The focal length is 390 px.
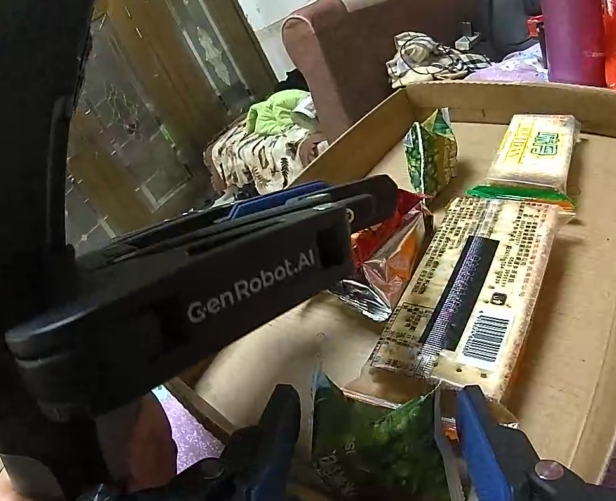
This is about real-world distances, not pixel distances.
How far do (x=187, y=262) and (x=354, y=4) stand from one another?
1.375 m

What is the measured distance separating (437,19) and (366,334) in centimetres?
158.4

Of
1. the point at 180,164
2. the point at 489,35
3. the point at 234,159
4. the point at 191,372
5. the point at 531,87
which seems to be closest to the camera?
the point at 191,372

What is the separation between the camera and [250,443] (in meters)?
0.085

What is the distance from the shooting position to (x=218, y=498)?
0.222 ft

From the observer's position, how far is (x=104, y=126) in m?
2.522

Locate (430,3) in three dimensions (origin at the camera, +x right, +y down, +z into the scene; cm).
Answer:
(43.6, -101.2, 129.0)

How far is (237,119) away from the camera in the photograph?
2588 mm

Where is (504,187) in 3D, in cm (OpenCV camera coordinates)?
(10.4, -3.6, 18.9)

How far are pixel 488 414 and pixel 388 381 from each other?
0.055m

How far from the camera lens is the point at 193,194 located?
3091 millimetres

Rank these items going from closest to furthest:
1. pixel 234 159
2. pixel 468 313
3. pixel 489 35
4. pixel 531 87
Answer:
pixel 468 313 → pixel 531 87 → pixel 489 35 → pixel 234 159

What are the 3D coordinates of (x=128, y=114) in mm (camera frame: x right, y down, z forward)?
(-1384, -1040, 2614)

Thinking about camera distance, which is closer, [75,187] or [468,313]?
[468,313]

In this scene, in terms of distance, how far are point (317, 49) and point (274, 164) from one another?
0.800 meters

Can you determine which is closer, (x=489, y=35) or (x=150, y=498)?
(x=150, y=498)

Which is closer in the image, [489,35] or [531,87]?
[531,87]

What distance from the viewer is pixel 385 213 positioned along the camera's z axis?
0.157 m

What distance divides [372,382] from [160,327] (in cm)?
10.0

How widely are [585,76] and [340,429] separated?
1.226 ft

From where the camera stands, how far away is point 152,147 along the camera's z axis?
280.8 cm

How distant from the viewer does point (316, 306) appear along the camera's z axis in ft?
0.694

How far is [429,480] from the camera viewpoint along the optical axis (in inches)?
3.84
